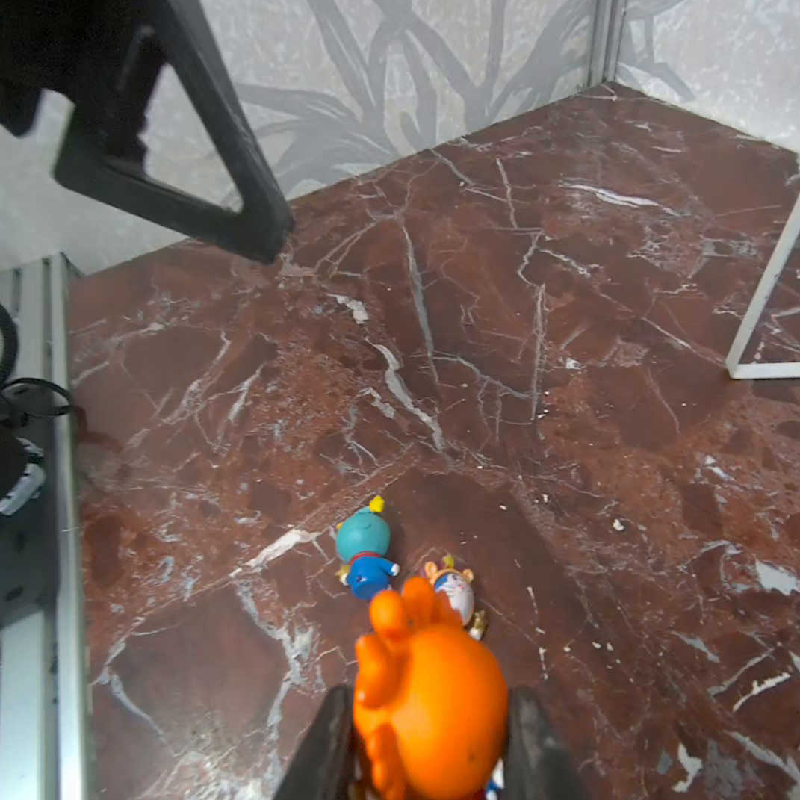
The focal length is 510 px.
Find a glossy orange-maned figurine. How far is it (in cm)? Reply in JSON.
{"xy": [429, 698], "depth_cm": 8.2}
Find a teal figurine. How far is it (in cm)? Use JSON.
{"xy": [364, 536], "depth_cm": 27.2}
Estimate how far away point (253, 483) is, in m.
0.335
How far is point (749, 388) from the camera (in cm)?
33.6
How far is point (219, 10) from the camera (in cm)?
50.0
